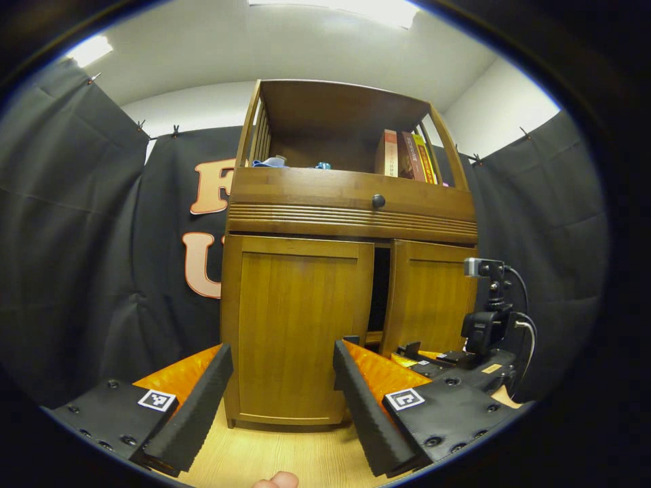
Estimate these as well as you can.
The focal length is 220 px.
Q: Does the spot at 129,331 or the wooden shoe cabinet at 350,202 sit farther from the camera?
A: spot at 129,331
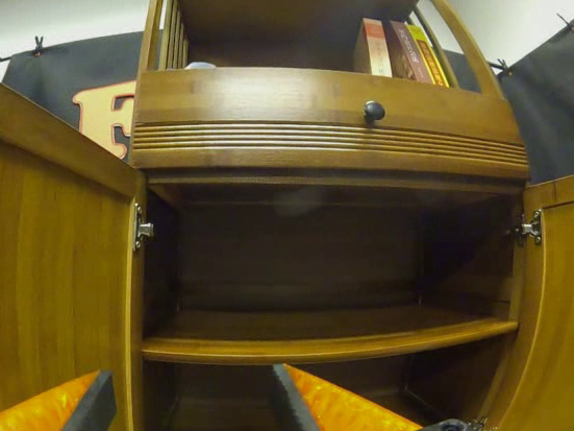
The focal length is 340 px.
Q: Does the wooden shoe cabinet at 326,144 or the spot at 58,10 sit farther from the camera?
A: spot at 58,10
